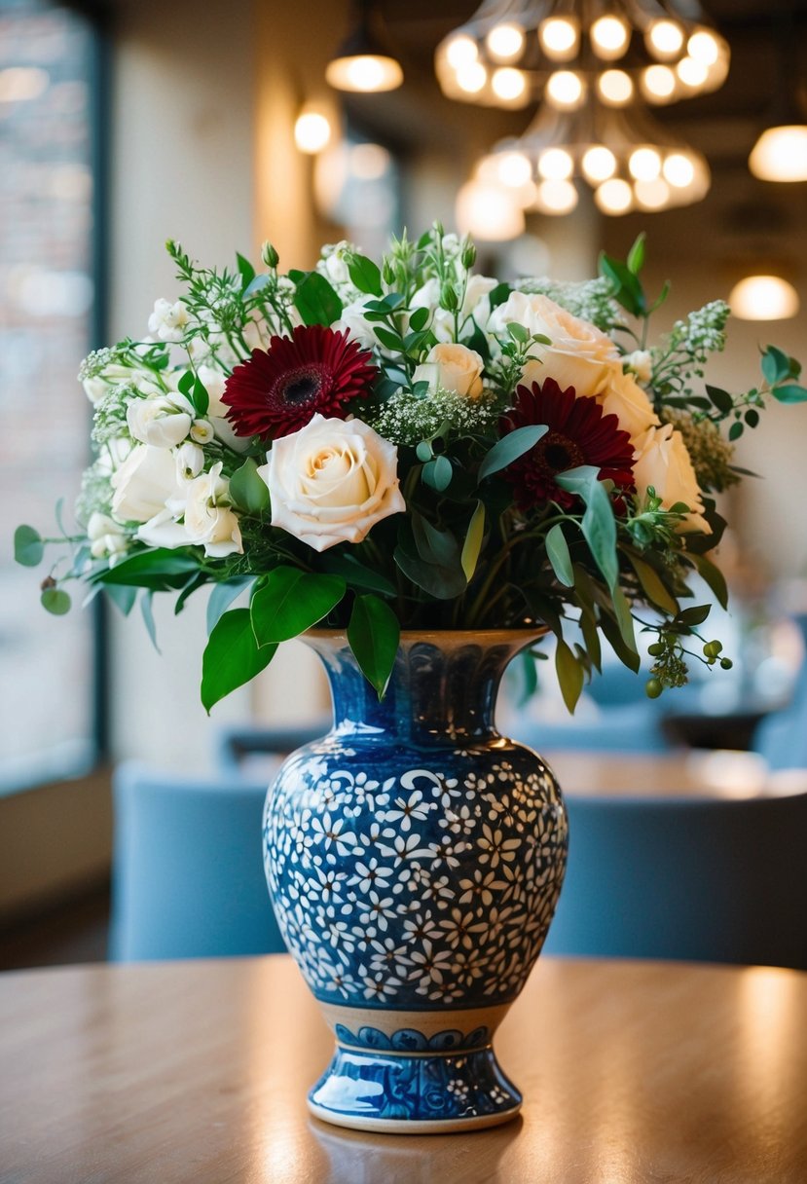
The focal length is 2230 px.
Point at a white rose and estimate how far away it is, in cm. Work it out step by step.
Location: (331, 481)
Opposite edges: (270, 494), (396, 467)
Size in pixels = sqrt((396 - 270)^2 + (494 - 467)^2) = 129 px
True size: about 7.3 cm
Depth = focal length * true size / size in pixels = 2230 * 7.3 / 129 = 126.2 cm
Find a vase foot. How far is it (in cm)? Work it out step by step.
Location: (415, 1092)
Opposite edges: (311, 1092), (519, 1092)
Size in pixels = 519 - 311 = 208 px
True size: about 12.9 cm
Depth = focal length * true size / size in pixels = 2230 * 12.9 / 208 = 138.3 cm
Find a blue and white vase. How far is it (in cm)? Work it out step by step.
Location: (417, 878)
Opposite edges: (410, 1130), (421, 634)
Size in pixels = sqrt((421 - 410)^2 + (1130 - 634)^2) = 496 px
True size: about 30.3 cm
Depth = focal length * true size / size in pixels = 2230 * 30.3 / 496 = 136.2 cm
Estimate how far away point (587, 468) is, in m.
1.276
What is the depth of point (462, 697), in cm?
138.3
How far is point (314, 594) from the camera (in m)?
1.278
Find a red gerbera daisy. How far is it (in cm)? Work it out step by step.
Location: (297, 382)
Opposite edges: (227, 412), (368, 351)
Size in pixels = sqrt((368 - 227)^2 + (412 - 351)^2) = 154 px
True size: about 9.0 cm
Depth = focal length * true size / size in pixels = 2230 * 9.0 / 154 = 130.3 cm
